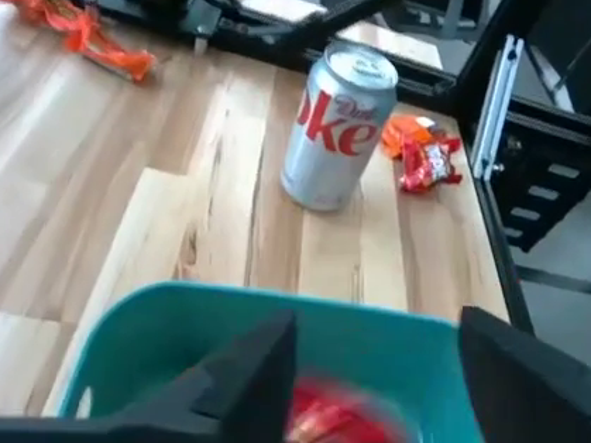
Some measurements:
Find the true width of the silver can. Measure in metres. 0.062 meters
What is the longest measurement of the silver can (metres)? 0.131 meters
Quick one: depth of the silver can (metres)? 0.325 meters
